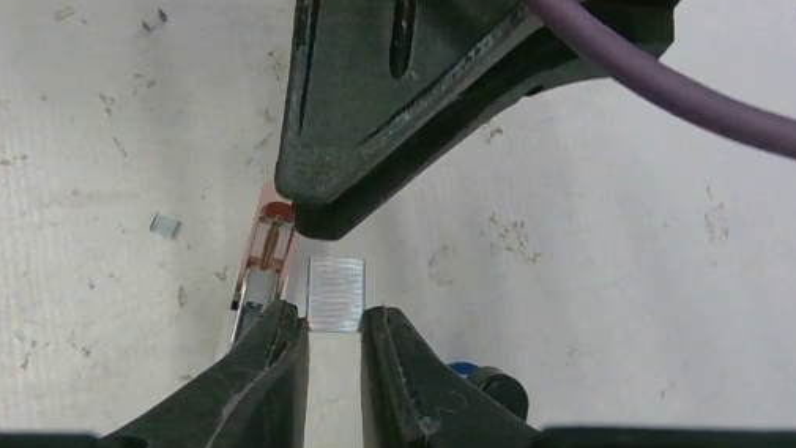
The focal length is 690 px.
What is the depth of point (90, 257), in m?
0.35
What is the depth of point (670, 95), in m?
0.13
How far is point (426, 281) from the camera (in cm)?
38.9
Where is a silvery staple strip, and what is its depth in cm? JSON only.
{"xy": [334, 284], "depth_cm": 14.8}
